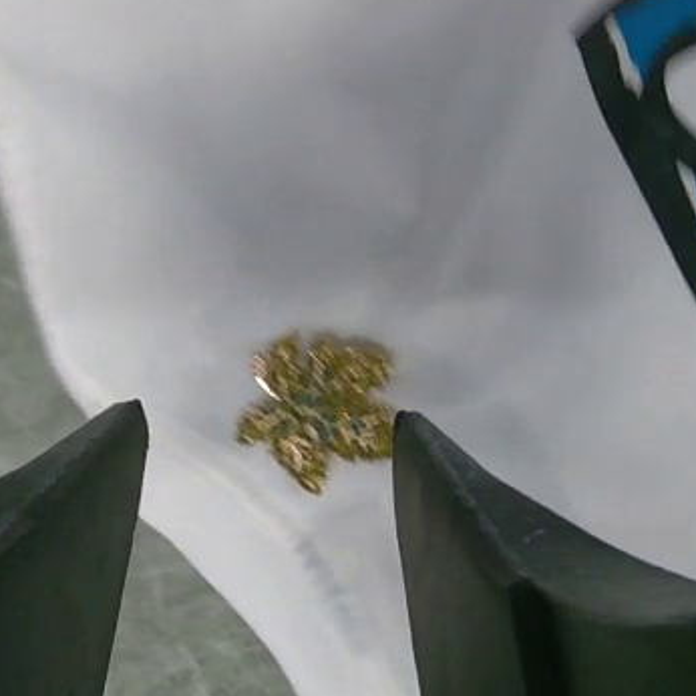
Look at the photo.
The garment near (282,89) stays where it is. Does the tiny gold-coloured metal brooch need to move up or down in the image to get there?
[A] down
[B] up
[B] up
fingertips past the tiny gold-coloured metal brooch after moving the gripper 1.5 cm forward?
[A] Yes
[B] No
[B] No
